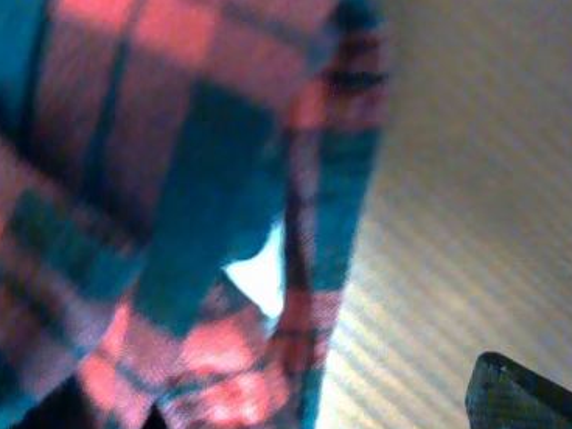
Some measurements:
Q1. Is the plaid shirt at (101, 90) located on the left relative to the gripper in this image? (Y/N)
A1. Y.

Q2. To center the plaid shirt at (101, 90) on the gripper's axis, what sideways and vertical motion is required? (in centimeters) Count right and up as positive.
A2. -2.0, 5.1

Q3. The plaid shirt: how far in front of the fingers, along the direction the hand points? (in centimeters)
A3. 1.8

